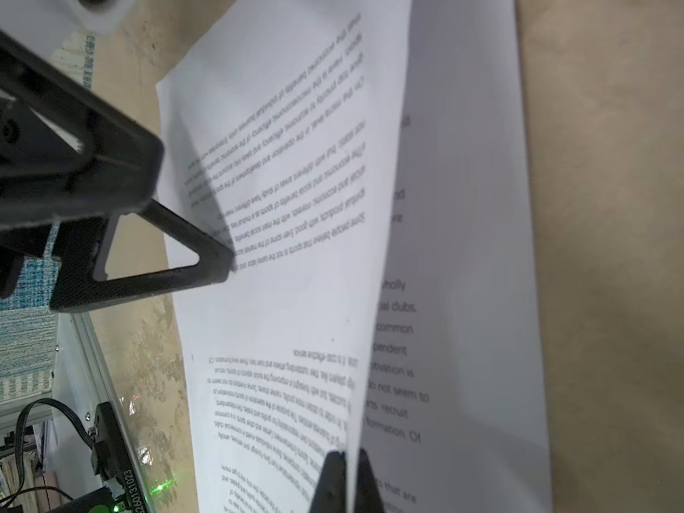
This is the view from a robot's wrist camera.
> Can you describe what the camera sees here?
White pages of printed text lie on a tan surface, with one page lifted and curling over so the print beneath it shows. Black gripper parts reach in from the left and from the bottom edge. At the lower left there are dark cables, a black device and a green light, with blue and white woven fabric above them.
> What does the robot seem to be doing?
It seems to be turning or lifting a page of a printed document.
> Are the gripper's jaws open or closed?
Closed on the paper's edge, it seems.
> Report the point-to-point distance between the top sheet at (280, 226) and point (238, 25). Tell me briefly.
Approximately 86 millimetres.
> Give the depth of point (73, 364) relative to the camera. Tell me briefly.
453 millimetres.
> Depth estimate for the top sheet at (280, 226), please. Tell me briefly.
About 155 millimetres from the camera.
